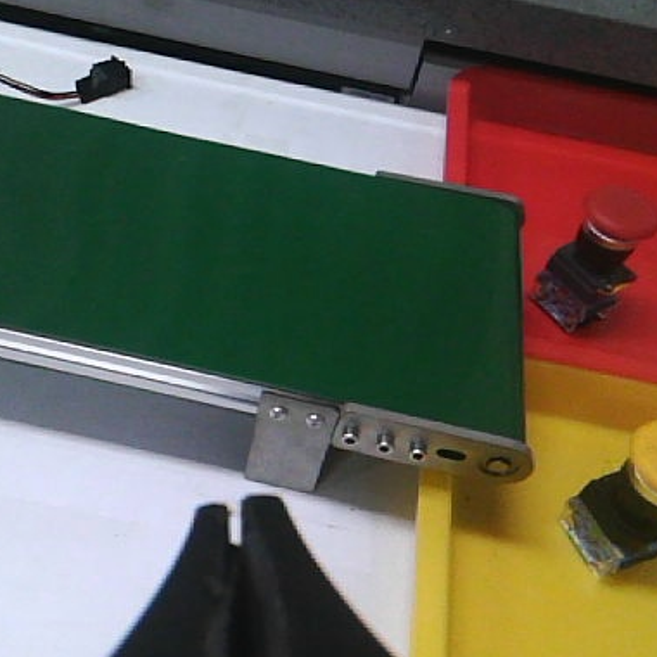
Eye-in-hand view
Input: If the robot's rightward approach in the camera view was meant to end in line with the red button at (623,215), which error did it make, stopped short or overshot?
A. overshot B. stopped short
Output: B. stopped short
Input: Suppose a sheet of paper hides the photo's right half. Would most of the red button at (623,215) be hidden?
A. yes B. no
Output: A. yes
